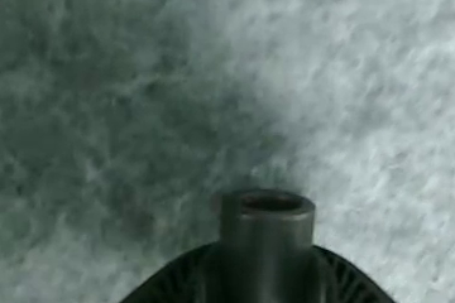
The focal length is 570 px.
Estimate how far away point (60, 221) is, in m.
0.123
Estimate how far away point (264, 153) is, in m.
0.129
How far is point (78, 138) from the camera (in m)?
0.123
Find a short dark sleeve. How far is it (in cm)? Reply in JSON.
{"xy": [267, 230], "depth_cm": 10.4}
